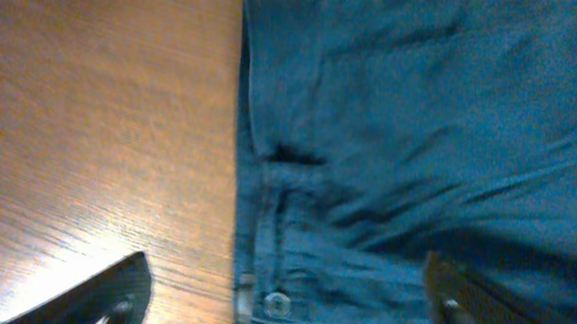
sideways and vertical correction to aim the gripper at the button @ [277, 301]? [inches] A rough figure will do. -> left by 0 inches, then down by 4 inches
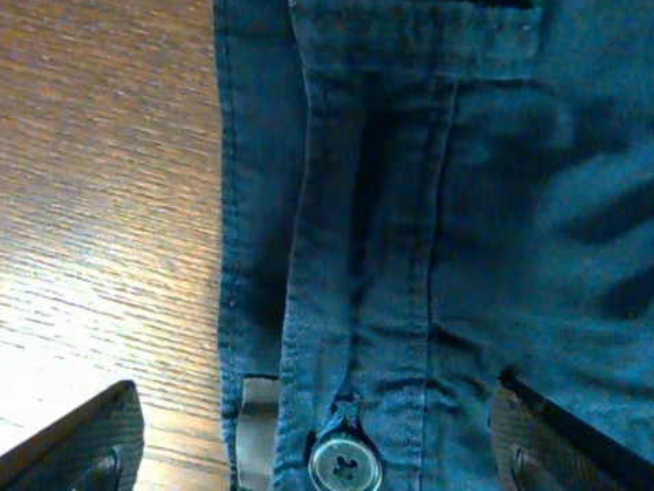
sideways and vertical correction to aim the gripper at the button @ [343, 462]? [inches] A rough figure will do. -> right by 0 inches, then down by 1 inch
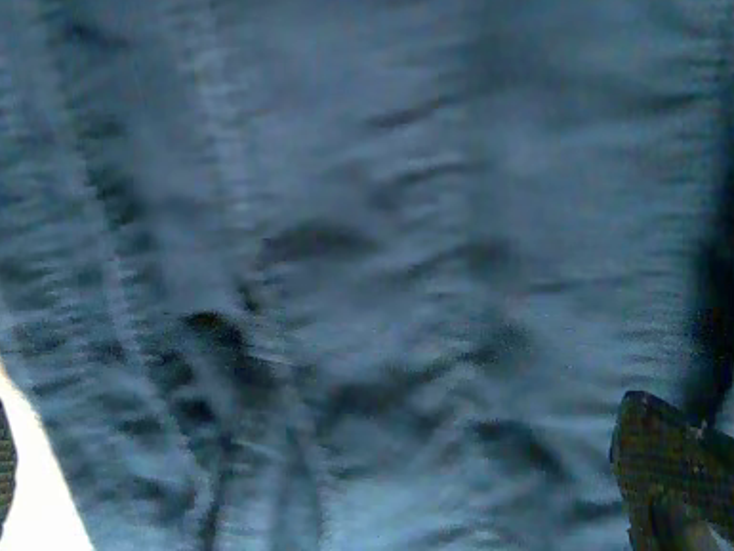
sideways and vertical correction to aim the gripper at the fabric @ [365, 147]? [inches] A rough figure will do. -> right by 0 inches, then up by 1 inch
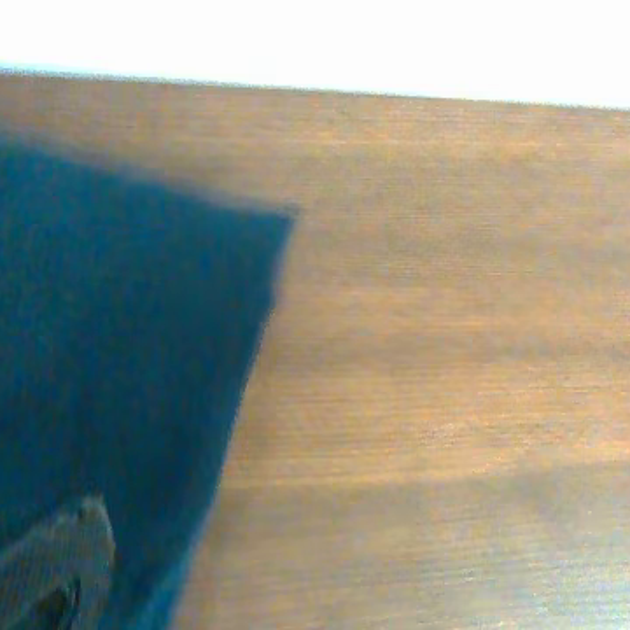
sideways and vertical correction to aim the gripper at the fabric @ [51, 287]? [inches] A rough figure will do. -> left by 4 inches, then up by 0 inches
